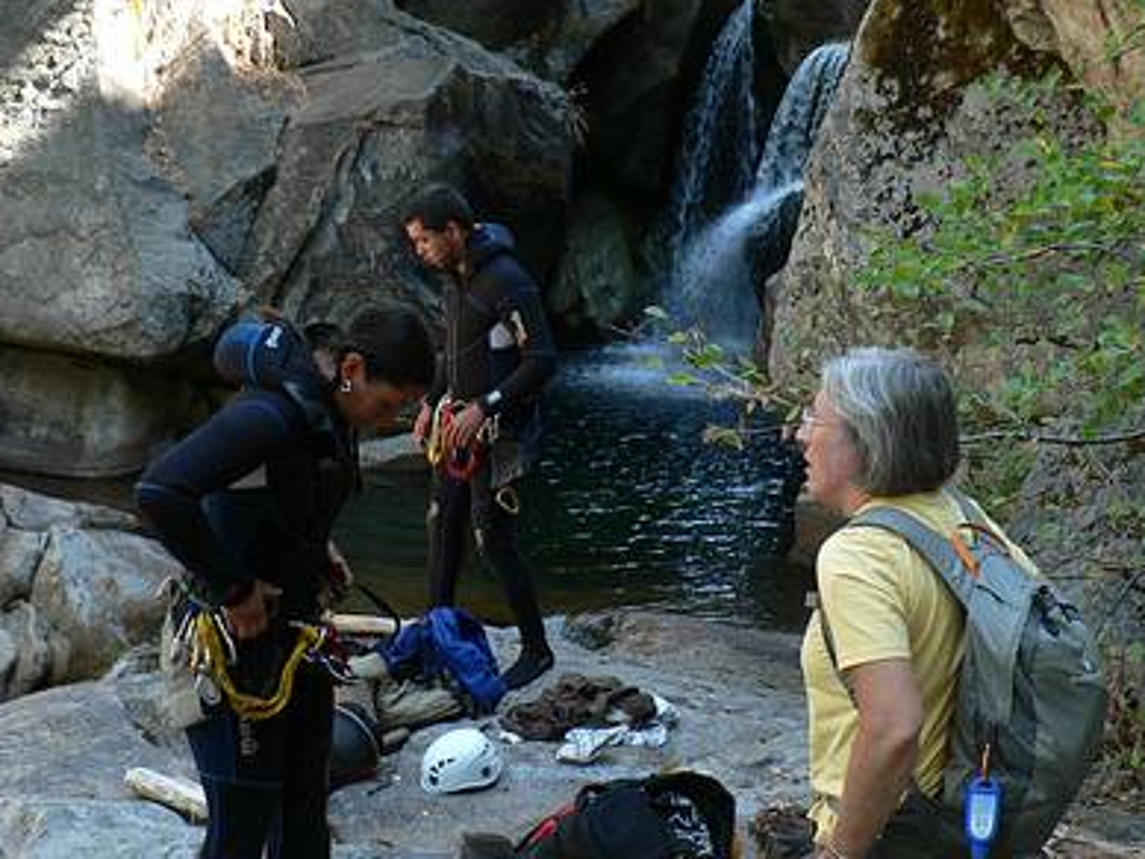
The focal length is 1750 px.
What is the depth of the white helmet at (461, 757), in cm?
636.7
